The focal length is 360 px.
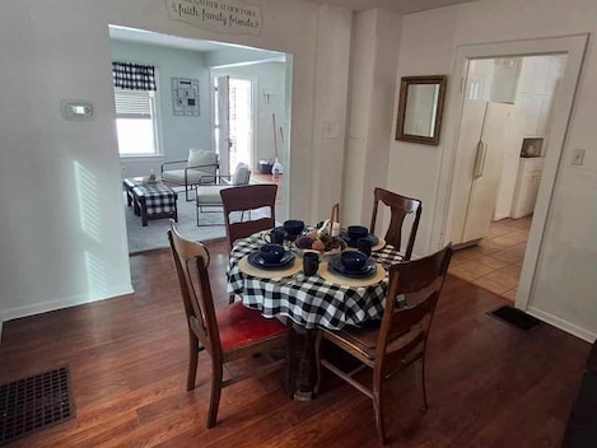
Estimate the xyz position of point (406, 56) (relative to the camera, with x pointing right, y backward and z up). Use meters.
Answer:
(1.10, -3.47, 1.69)

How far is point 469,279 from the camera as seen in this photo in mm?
3376

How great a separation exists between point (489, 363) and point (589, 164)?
152 cm

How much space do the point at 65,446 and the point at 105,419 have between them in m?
0.17

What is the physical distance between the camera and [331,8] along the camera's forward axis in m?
3.27

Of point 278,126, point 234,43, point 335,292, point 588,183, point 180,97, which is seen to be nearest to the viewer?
point 335,292

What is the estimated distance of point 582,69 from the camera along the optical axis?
7.41 ft

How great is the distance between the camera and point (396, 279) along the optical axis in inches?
54.5

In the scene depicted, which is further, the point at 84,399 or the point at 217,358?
the point at 84,399

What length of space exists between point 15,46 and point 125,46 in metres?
4.34

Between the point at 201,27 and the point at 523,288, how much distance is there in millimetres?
3293

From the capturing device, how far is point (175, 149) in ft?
22.8

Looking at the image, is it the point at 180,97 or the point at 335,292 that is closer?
the point at 335,292

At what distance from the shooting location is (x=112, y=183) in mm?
2785

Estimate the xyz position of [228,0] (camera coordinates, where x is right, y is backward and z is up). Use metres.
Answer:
(-0.54, -2.85, 1.78)

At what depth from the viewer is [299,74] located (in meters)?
3.37

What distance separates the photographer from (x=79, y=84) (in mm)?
2530

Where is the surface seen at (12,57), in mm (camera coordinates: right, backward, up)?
(-1723, -2321, 1016)

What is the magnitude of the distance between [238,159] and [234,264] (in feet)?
21.7

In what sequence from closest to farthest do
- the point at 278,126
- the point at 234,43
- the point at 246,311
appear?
the point at 246,311
the point at 234,43
the point at 278,126

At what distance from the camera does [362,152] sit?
3717 mm

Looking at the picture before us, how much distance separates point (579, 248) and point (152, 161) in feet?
21.4

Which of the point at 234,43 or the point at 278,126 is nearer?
the point at 234,43
